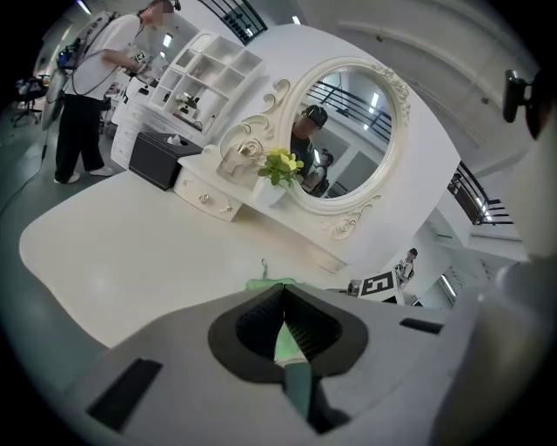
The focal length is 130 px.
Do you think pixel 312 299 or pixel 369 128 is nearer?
pixel 312 299

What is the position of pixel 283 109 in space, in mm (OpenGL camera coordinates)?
(10, 318, -309)

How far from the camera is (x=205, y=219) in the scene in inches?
11.62

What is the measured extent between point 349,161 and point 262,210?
3141 millimetres

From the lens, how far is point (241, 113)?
1.323m

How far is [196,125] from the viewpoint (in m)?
1.286

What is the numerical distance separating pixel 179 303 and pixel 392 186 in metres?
0.822

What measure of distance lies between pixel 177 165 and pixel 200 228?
15.5cm

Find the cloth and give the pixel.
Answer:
[272,284]

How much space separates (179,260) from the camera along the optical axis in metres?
0.177

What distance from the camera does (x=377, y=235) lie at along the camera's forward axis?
0.636 m

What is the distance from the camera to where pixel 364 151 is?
97.21 inches

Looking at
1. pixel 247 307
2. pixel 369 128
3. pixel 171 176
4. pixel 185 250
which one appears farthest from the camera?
pixel 369 128

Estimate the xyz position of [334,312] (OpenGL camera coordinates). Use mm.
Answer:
(30, -51, -61)

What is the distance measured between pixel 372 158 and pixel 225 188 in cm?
333.9

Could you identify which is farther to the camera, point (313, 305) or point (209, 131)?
point (209, 131)

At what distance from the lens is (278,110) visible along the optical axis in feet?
1.018

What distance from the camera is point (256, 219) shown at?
47.7cm
